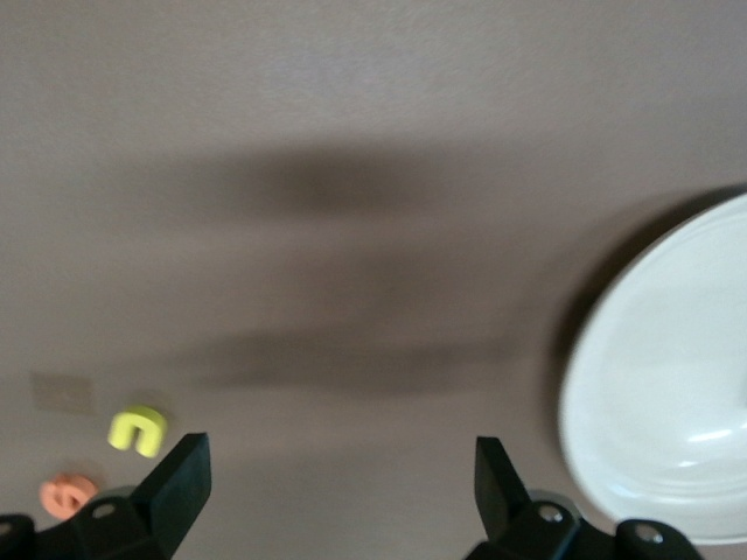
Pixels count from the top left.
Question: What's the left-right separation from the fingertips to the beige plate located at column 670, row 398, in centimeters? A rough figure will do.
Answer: right: 17 cm

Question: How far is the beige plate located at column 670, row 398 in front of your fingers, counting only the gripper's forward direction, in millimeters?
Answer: 70 mm

